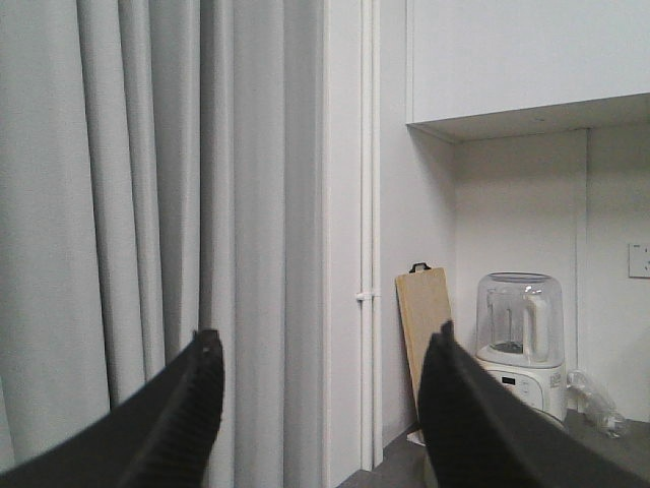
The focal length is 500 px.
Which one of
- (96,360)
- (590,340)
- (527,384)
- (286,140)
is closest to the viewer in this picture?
(96,360)

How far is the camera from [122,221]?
22.73 inches

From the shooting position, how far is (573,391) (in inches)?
50.81

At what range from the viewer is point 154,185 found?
61.9cm

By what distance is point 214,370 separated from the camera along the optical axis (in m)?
0.100

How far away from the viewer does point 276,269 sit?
0.806 m

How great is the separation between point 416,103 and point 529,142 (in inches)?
15.25

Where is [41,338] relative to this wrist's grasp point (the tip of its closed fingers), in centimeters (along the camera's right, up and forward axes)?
(-29.4, -8.5, 40.7)

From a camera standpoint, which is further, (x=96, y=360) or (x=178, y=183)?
(x=178, y=183)

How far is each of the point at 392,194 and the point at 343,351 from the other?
373 millimetres

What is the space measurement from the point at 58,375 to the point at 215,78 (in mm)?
425

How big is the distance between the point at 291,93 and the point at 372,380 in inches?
23.41

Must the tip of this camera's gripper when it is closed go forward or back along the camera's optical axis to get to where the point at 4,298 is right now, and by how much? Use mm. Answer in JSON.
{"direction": "forward", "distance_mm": 379}

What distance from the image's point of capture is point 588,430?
118.1cm

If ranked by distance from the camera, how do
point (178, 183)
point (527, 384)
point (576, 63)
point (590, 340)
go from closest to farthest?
point (178, 183)
point (576, 63)
point (527, 384)
point (590, 340)

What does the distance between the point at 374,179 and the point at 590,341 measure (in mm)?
760

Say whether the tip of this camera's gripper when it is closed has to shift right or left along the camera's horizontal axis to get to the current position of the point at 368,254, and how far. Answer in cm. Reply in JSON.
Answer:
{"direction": "right", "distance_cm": 8.8}

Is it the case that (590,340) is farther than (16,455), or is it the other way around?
(590,340)

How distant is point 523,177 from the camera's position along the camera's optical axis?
139.2cm

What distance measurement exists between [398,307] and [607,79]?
636 millimetres

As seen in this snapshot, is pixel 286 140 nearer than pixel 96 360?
No

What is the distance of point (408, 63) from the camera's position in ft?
3.970

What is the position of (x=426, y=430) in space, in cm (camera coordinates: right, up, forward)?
(2.2, -4.5, 11.0)

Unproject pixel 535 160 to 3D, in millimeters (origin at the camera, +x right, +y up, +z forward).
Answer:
(573, 174, 1375)

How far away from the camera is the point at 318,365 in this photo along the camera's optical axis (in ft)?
2.962

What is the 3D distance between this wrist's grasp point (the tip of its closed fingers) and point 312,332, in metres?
0.796

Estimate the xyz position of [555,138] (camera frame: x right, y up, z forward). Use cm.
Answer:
(61.3, 22.7, 134.8)
